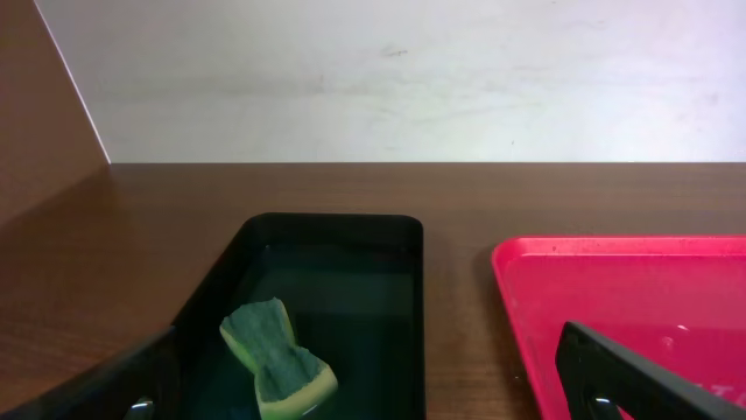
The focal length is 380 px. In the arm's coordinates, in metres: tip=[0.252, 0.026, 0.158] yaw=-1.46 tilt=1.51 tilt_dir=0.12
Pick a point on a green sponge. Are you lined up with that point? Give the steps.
Green sponge: at (294, 378)
Spot straight below the gripper: below the picture
Gap right in the picture ≈ -0.060 m
Gap up in the picture ≈ 0.098 m
Picture right, in the arm's axes = (cos(yaw), sin(yaw)) = (cos(-1.46), sin(-1.46)) = (0.111, -0.994)
Picture up, in the arm's axes = (-sin(yaw), cos(yaw)) = (0.994, 0.111)
Move = gap right × picture right + gap up × picture up = -0.060 × (0.111, -0.994) + 0.098 × (0.994, 0.111) = (0.091, 0.071) m
Goal = tip + move = (0.252, 0.026) + (0.091, 0.071) = (0.343, 0.097) m
Distance to move = √(0.091² + 0.071²) = 0.115 m
Lined up (within 0.02 m)? 0.115 ≥ 0.02, so no
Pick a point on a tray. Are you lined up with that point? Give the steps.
Tray: at (654, 289)
Spot straight below the gripper: below the picture
Gap right in the picture ≈ 0.247 m
Gap up in the picture ≈ 0.196 m
Picture right, in the arm's axes = (cos(yaw), sin(yaw)) = (cos(-1.46), sin(-1.46)) = (0.111, -0.994)
Picture up, in the arm's axes = (-sin(yaw), cos(yaw)) = (0.994, 0.111)
Move = gap right × picture right + gap up × picture up = 0.247 × (0.111, -0.994) + 0.196 × (0.994, 0.111) = (0.222, -0.224) m
Goal = tip + move = (0.252, 0.026) + (0.222, -0.224) = (0.474, -0.198) m
Distance to move = √(0.222² + (-0.224)²) = 0.315 m
Lined up (within 0.02 m)? 0.315 ≥ 0.02, so no
